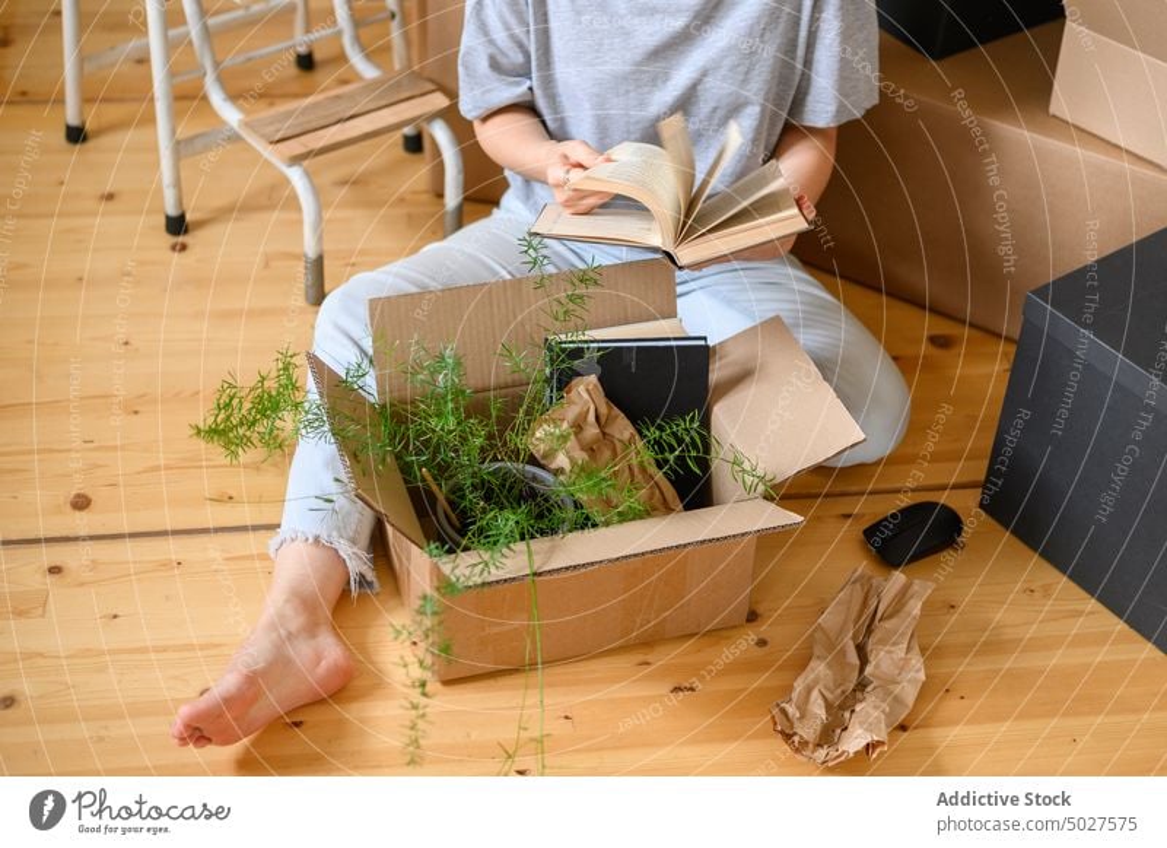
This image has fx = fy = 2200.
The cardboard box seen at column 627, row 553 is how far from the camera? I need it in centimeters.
Looks like 204.4 centimeters.
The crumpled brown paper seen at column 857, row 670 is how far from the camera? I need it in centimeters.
Looks like 218.7 centimeters.
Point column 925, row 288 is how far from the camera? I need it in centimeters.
Looks like 269.0 centimeters.
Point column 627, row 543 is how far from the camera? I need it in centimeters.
Looks like 205.3 centimeters.
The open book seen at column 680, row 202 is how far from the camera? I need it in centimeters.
Looks like 214.8 centimeters.
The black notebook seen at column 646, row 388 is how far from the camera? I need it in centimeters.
Looks like 220.2 centimeters.
